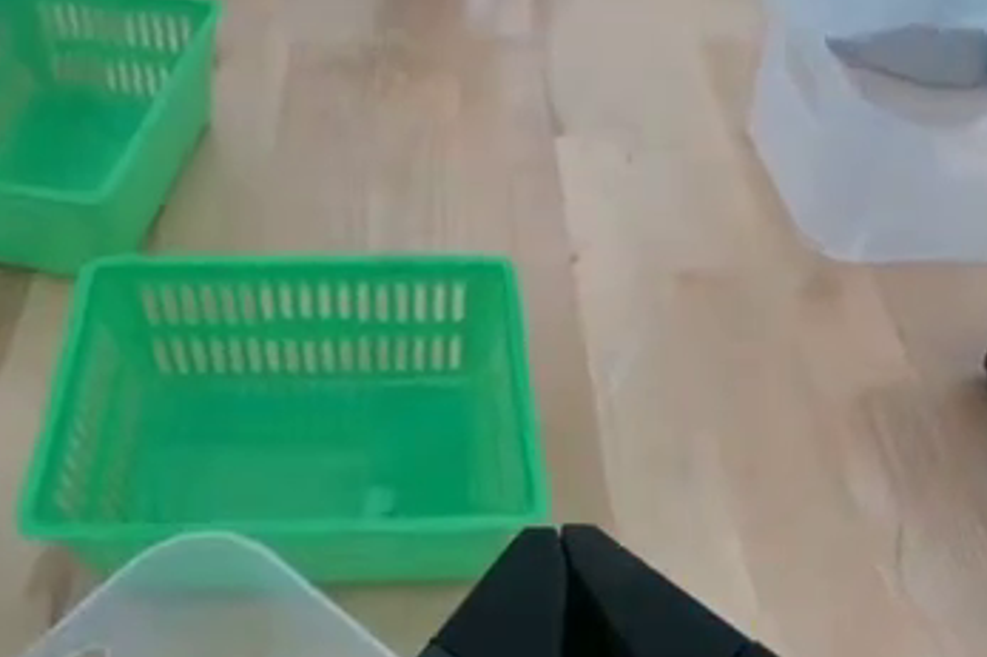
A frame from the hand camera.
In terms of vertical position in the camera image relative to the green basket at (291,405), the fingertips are further down.
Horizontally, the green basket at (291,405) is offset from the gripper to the left.
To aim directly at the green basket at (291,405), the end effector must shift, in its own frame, down.
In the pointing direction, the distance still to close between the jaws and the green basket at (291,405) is 24cm.
